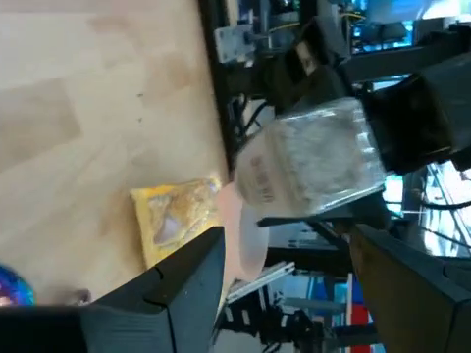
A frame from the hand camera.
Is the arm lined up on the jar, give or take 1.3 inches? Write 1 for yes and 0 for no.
1
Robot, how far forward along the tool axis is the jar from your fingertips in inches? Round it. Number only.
2
